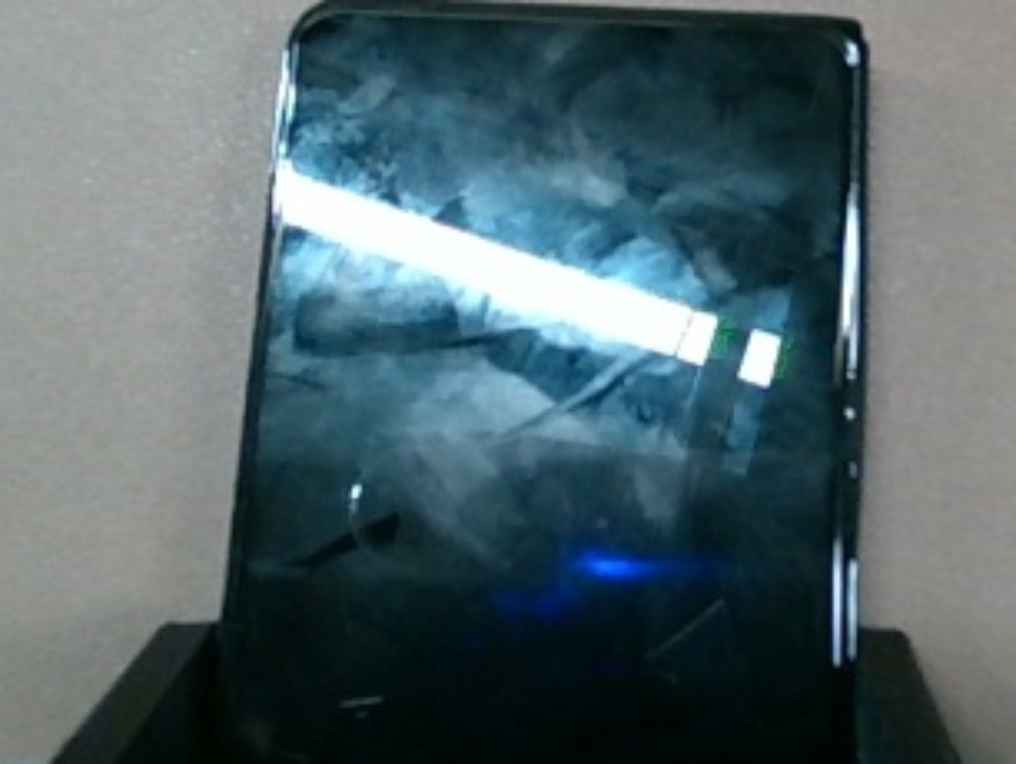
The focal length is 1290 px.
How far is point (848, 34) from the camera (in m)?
0.15
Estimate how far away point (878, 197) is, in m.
0.17
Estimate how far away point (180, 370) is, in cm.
16.4
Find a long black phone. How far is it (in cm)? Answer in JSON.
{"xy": [539, 616], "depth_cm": 14.2}
